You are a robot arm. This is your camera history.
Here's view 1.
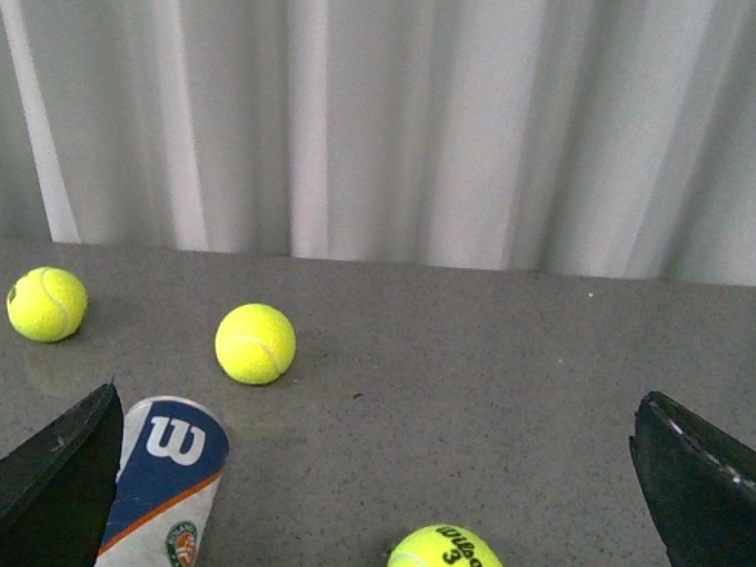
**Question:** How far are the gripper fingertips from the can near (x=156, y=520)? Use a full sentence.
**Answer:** The can near (x=156, y=520) is located 283 mm from the end effector's fingertips.

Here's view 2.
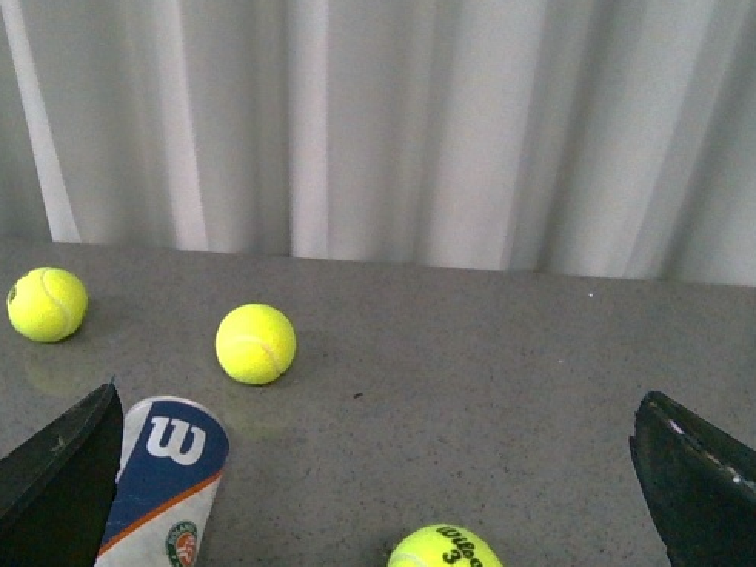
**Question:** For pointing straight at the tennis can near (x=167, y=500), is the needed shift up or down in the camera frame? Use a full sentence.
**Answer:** Per the wrist feed, pointing the jaws at the tennis can near (x=167, y=500) needs a move down.

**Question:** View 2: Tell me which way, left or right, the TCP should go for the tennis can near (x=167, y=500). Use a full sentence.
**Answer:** For alignment with the tennis can near (x=167, y=500), the direction of travel is left.

